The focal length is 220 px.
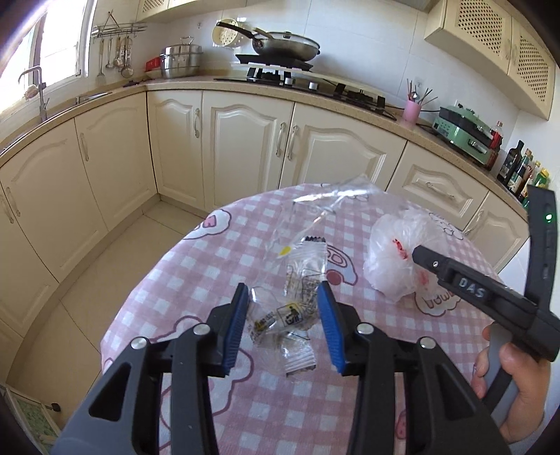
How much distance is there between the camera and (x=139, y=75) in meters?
1.001

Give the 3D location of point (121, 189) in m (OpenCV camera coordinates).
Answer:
(-0.889, -0.247, 0.937)

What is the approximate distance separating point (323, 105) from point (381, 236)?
1.998 feet

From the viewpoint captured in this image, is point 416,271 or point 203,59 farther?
point 203,59

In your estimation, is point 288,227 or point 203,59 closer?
point 288,227

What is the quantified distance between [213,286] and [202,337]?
0.109 meters

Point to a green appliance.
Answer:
[466, 135]

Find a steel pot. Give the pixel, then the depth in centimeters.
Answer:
(180, 61), 91.7 centimeters

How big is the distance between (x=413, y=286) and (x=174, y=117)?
1.126 meters

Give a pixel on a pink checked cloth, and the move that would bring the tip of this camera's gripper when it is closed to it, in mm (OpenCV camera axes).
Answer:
(217, 266), offset (-59, -5, 60)

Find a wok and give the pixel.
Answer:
(287, 46)

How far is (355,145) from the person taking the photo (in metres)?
0.678

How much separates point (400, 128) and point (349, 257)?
23.67 inches

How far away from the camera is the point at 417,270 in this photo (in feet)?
0.576

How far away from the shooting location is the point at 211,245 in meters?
0.206

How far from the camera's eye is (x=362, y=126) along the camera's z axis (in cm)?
62.5

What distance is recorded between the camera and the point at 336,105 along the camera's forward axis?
1.990 ft

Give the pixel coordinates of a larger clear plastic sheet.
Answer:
(336,200)

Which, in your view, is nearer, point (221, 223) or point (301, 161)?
point (221, 223)

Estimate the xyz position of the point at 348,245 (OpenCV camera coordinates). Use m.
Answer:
(0.075, 0.013, 0.238)

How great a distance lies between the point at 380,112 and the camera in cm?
69.0

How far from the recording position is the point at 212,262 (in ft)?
0.631

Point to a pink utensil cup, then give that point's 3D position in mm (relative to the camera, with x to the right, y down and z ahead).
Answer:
(411,110), at (646, -613, 800)
